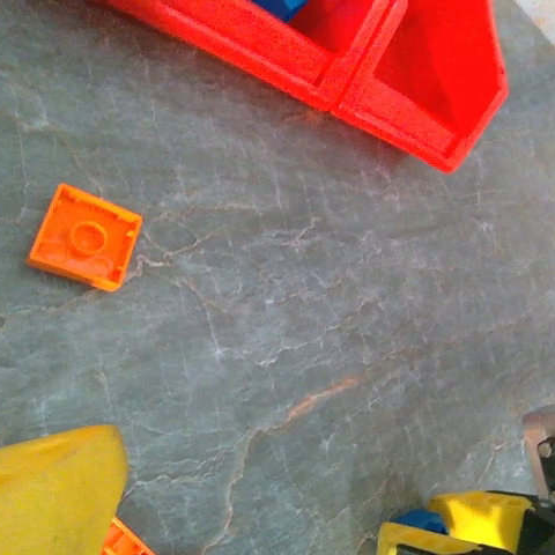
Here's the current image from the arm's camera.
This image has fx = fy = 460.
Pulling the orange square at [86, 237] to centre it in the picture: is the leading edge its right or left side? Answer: right
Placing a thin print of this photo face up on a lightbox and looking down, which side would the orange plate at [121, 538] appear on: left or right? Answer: left
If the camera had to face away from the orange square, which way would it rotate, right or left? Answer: right
